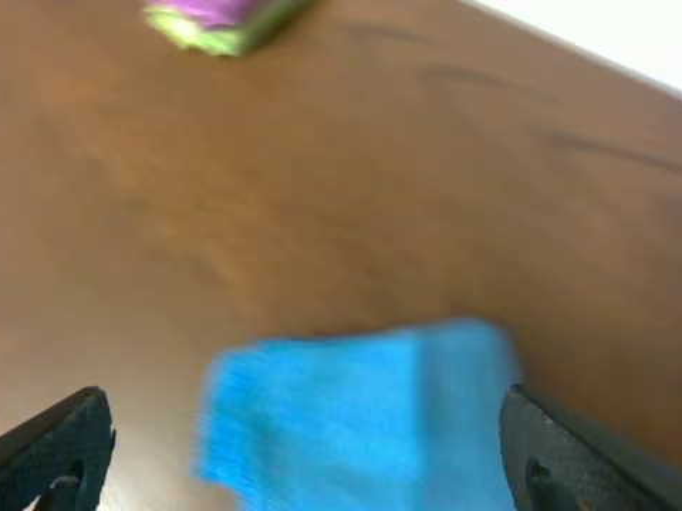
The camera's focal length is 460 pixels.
What is the lateral distance, with direction, from the gripper tips to the blue cloth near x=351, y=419 in cm?
right 2.5 cm

Tool tip moves 18 cm along its heading. Still short of the blue cloth afterwards? Answer yes or no.
no

